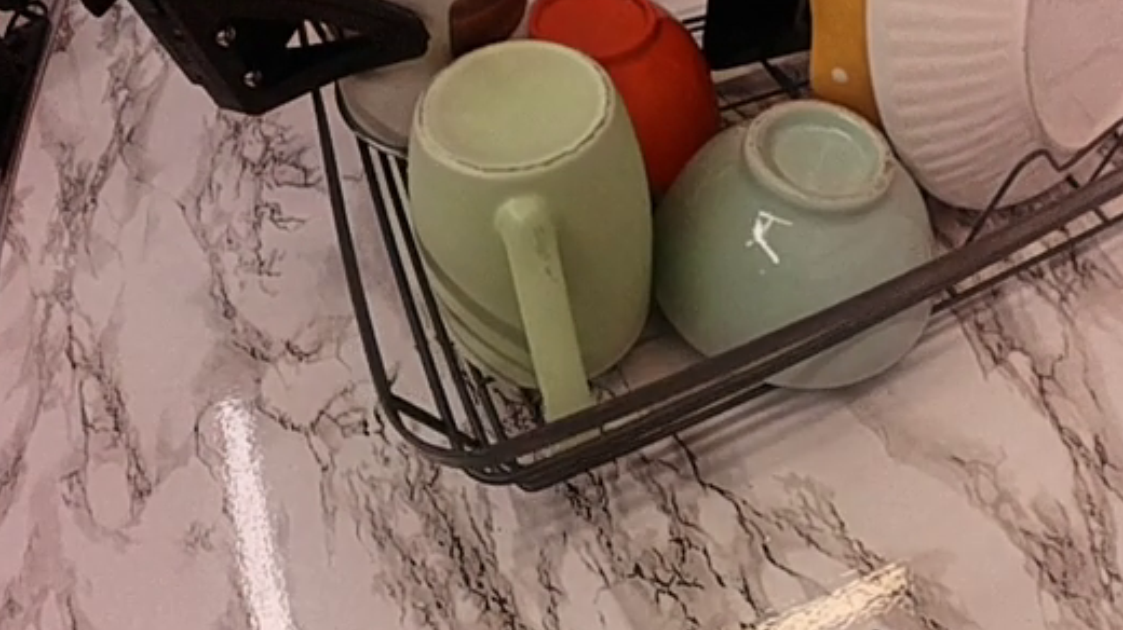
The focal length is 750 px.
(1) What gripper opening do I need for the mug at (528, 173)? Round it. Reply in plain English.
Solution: Just about 0.07 meters.
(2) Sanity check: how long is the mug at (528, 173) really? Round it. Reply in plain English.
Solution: close to 0.11 meters
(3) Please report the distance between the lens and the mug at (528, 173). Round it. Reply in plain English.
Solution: I'd estimate 0.19 meters.
